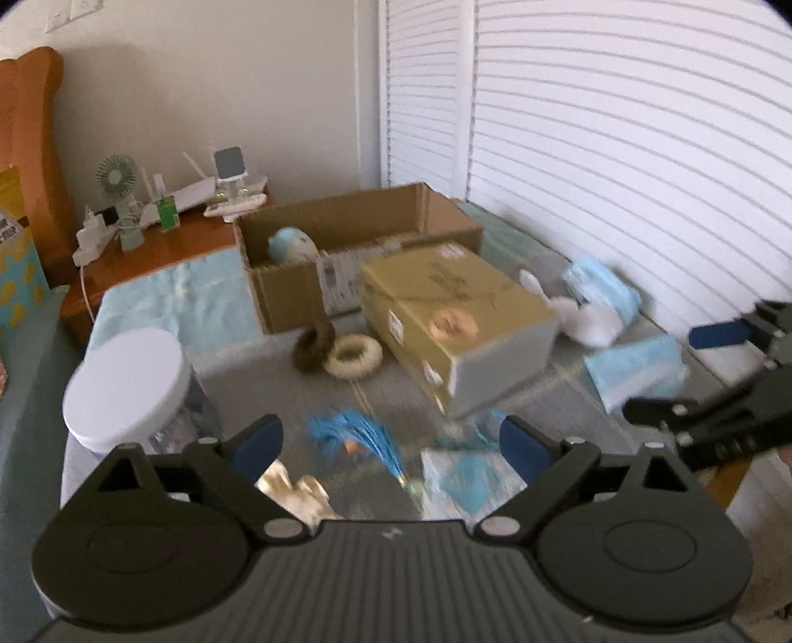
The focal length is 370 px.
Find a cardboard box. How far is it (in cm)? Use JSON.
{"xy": [466, 329], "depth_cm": 22.5}
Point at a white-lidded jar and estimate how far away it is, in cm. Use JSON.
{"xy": [136, 389], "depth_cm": 17.6}
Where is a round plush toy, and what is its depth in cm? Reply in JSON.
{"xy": [290, 244], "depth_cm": 34.2}
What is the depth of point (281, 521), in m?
0.062
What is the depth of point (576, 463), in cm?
8.0
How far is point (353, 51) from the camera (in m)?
0.771
